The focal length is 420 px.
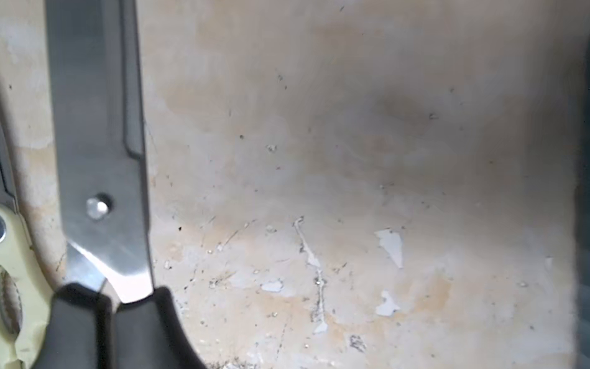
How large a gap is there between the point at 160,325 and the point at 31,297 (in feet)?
0.541

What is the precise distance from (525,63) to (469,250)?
8.7 cm

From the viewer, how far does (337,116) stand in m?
0.216

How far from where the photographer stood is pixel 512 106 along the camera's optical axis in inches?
8.61

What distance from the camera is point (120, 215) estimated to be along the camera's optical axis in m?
0.085

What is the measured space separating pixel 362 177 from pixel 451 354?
0.095m

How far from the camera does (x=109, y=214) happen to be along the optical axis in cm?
8.5

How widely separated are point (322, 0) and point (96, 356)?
0.187 m

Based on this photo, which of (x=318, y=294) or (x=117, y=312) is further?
(x=318, y=294)

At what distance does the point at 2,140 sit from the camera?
209 millimetres

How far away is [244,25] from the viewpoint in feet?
0.713

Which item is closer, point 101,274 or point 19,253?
point 101,274

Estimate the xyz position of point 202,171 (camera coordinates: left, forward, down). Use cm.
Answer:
(4.7, 21.3, -0.5)

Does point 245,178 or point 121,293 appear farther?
point 245,178

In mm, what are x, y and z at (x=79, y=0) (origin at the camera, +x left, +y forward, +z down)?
(43, 84, -33)

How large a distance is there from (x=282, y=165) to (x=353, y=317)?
8.0cm

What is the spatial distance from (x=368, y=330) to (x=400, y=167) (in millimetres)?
78

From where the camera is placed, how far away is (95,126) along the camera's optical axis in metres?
0.084

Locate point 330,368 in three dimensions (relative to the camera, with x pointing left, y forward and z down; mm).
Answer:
(-18, 209, 89)

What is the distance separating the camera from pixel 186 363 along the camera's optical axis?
0.087 m

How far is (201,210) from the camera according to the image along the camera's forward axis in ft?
0.694
